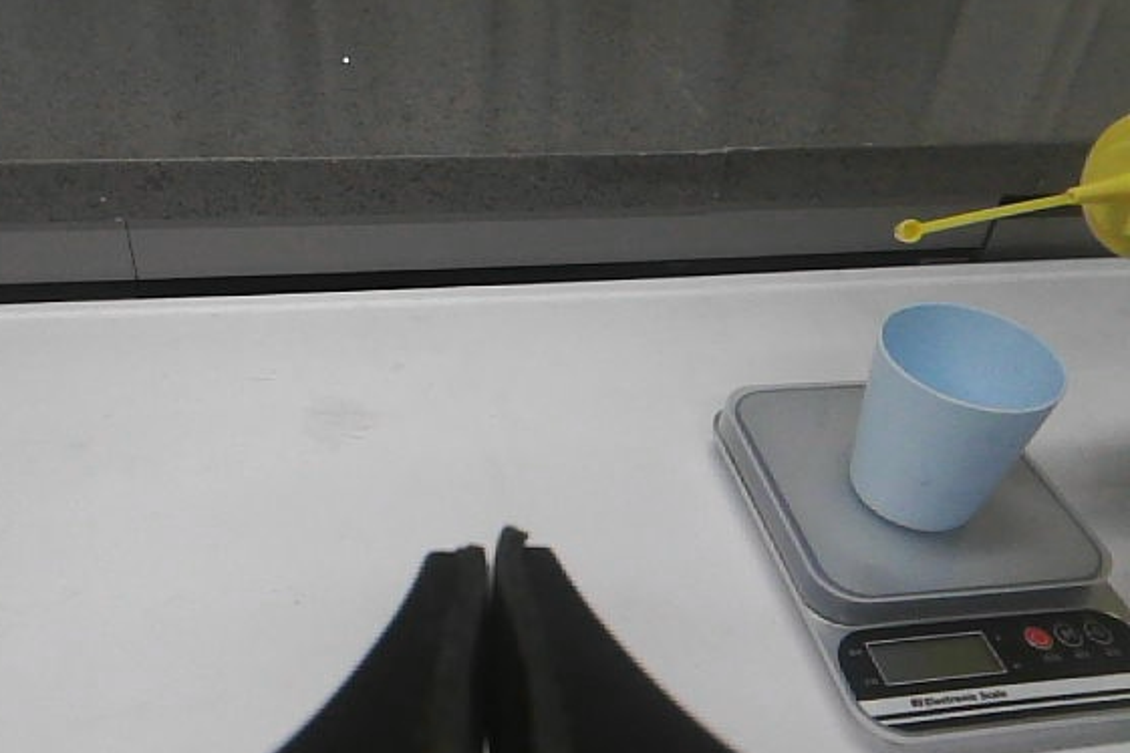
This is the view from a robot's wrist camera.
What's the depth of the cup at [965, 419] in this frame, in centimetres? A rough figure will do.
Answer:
roughly 40 centimetres
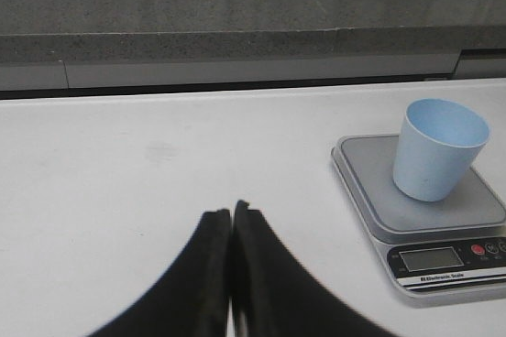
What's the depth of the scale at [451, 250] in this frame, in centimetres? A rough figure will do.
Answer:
roughly 43 centimetres
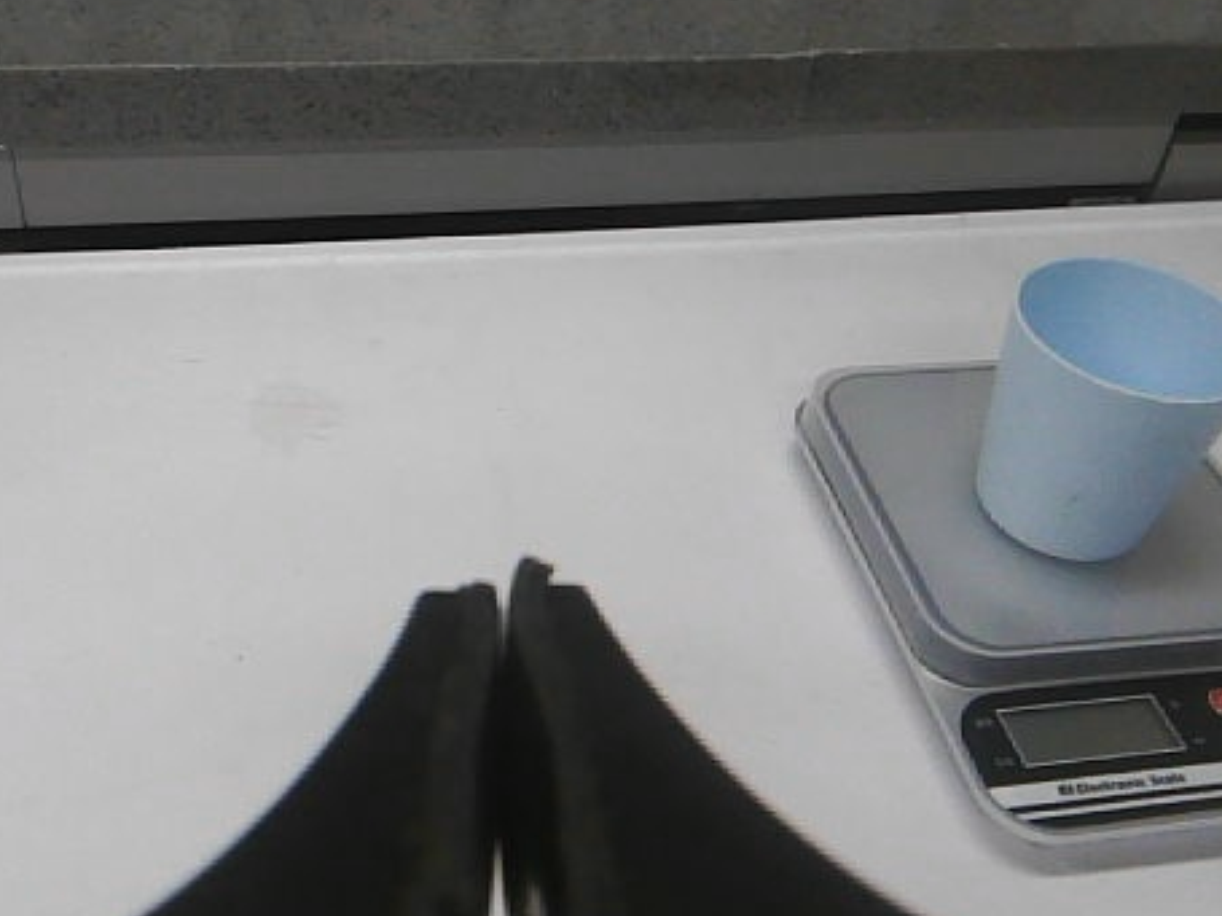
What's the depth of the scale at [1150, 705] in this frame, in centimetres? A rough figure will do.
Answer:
roughly 43 centimetres
